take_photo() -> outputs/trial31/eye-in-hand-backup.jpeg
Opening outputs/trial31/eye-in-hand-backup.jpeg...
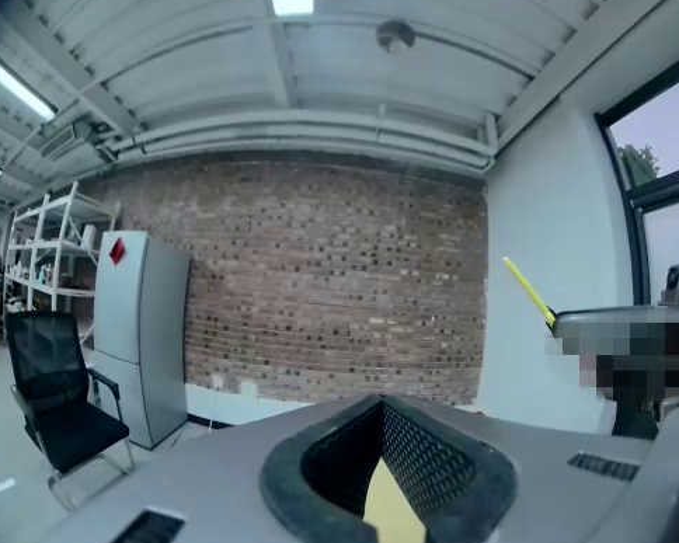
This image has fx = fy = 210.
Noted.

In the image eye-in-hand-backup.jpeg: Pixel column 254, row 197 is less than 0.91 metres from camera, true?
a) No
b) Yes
a)
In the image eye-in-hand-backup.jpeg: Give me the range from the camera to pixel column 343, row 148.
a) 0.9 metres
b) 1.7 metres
b)
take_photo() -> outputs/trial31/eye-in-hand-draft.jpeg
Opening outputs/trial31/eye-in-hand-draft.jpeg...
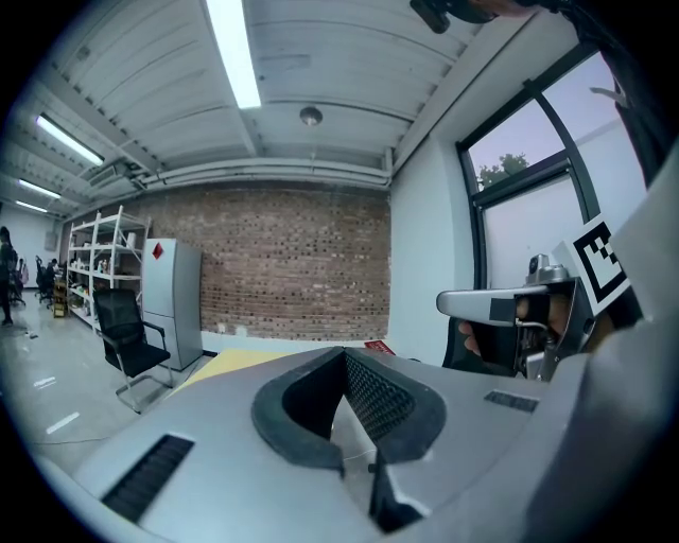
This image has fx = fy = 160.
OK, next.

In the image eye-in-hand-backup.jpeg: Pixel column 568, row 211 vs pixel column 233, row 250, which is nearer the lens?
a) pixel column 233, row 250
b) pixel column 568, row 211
b)
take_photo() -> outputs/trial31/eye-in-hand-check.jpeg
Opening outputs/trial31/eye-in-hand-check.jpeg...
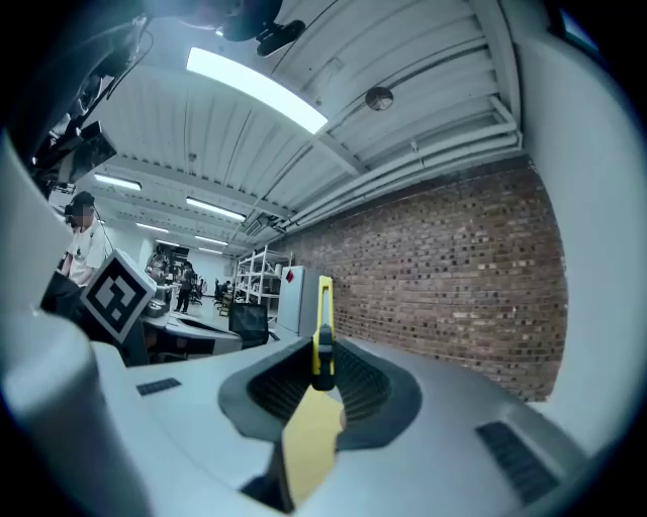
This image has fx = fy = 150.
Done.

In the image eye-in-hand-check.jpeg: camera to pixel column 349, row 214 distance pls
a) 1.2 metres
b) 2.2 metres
b)
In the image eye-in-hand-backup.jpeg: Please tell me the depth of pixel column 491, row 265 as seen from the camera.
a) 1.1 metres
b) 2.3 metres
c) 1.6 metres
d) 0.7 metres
c)
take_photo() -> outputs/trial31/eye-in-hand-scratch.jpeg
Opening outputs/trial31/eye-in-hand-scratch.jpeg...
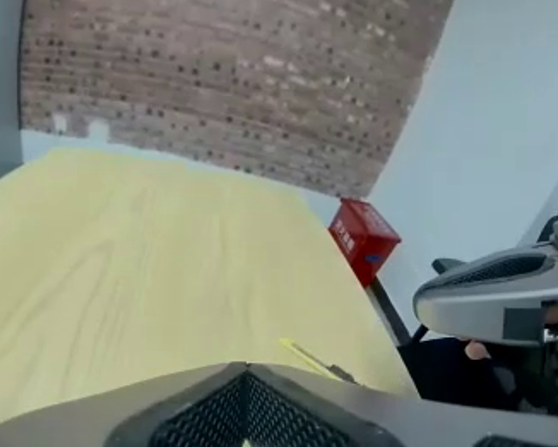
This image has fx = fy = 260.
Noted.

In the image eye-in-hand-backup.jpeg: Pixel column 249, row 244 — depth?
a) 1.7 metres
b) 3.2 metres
a)
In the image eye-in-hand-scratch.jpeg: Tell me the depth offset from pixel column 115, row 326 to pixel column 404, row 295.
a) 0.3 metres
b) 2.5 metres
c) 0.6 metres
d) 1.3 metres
d)
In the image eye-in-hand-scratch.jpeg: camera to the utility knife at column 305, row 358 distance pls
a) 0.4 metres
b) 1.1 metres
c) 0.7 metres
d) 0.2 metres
d)
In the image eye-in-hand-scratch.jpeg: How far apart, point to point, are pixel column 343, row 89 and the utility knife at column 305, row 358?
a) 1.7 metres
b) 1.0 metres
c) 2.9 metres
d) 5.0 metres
a)
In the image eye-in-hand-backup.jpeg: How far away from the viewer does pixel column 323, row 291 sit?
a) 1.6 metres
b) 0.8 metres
a)
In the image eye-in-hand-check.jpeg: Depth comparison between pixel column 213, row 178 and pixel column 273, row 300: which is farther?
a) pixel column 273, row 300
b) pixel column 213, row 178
a)
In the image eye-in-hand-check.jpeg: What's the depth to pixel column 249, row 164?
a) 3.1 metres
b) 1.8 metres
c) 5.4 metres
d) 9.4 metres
b)
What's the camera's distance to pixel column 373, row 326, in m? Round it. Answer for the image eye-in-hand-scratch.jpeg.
0.3 metres
